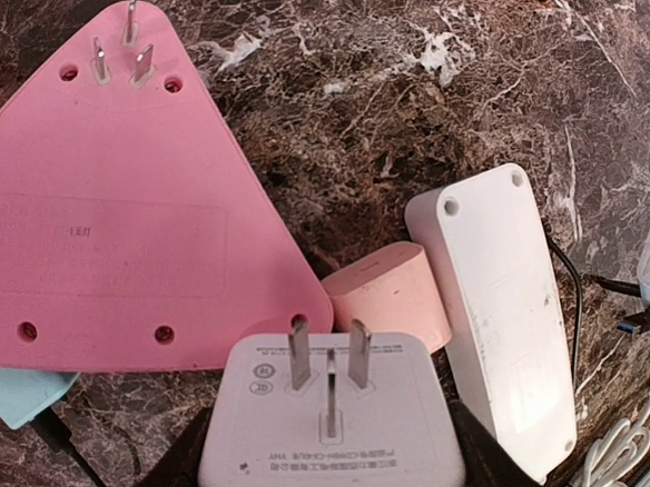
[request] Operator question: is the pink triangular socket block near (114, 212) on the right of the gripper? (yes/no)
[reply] No
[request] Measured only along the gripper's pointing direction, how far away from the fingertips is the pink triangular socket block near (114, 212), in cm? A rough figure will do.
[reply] 3 cm or so.
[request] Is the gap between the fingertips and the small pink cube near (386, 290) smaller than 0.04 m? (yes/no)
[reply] No
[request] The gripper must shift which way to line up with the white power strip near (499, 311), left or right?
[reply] For the white power strip near (499, 311), it's right.
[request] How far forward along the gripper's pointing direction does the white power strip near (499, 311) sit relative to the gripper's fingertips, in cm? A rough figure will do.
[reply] Approximately 5 cm.
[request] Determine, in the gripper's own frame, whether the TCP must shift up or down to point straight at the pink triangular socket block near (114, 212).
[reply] It's up.
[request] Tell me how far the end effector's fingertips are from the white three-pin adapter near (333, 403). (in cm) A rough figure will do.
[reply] About 3 cm.
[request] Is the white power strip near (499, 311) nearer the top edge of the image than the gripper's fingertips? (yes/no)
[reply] Yes.
